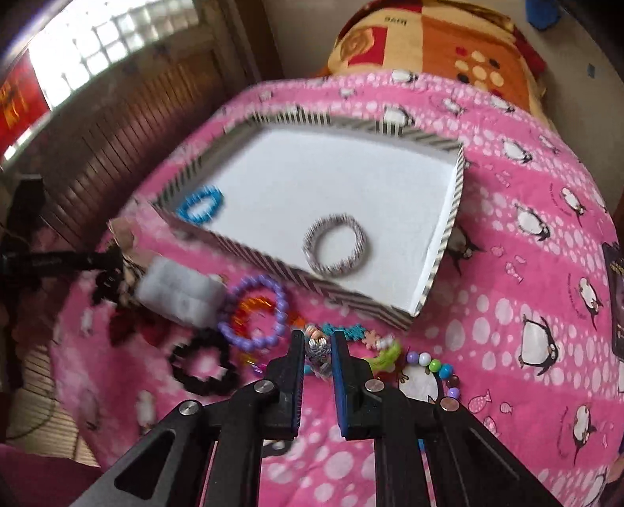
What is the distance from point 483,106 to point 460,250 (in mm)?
319

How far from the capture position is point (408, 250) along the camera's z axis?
196mm

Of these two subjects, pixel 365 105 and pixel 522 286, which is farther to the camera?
pixel 365 105

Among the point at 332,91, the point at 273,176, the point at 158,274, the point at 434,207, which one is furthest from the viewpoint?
the point at 332,91

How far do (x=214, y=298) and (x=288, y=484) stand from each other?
154 millimetres

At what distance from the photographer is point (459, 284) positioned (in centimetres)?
17.2

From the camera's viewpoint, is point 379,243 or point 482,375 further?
point 379,243

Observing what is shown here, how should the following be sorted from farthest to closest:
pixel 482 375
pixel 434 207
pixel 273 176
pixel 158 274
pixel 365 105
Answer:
pixel 365 105 > pixel 273 176 > pixel 434 207 > pixel 158 274 > pixel 482 375

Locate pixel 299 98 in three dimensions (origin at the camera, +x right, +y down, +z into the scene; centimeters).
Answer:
(-2.4, -31.2, 41.6)

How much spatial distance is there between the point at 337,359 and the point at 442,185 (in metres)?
0.227

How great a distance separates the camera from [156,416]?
146 millimetres

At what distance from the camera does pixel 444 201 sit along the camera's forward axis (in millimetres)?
219

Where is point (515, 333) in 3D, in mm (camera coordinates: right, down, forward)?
(164, 59, 138)

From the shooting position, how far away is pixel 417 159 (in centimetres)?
26.3

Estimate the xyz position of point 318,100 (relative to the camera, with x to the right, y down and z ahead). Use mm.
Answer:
(13, -286, 391)

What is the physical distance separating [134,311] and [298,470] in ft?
0.698

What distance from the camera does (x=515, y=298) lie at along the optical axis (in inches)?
6.03

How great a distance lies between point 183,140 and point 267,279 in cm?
58.7

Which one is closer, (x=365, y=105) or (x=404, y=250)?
(x=404, y=250)

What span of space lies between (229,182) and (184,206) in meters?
0.067

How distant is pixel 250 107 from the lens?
1.420ft

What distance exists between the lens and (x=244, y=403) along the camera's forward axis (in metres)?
0.064

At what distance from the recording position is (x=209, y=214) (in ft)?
0.871
